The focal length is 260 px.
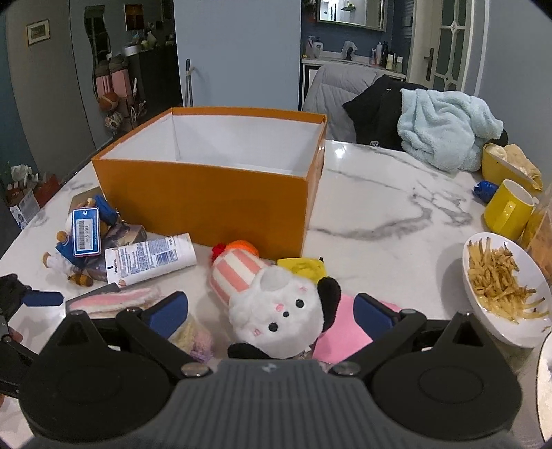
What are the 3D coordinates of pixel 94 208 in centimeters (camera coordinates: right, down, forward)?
(-22.3, -3.1, 26.8)

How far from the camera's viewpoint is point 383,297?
267 millimetres

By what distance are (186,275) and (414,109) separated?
0.649 m

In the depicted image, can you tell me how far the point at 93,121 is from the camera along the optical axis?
79.31 inches

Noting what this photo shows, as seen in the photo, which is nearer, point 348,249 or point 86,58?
point 348,249

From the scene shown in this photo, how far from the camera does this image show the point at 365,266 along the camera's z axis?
0.986ft

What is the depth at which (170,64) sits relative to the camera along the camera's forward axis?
266.4 cm

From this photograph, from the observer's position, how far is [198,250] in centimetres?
32.0

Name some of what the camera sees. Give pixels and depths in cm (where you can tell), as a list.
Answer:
- yellow mug [507, 211]
- marble table [380, 207]: 38.6 cm

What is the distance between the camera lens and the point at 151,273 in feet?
0.877

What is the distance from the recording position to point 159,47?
7.806ft

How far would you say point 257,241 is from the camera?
0.967 feet

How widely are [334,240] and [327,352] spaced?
0.162 metres

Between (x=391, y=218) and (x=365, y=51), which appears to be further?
(x=365, y=51)

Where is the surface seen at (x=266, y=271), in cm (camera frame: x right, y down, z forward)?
(-0.4, 3.2, 20.9)

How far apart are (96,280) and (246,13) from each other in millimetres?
1823

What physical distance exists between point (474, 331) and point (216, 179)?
23.9 cm

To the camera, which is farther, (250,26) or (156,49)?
(156,49)
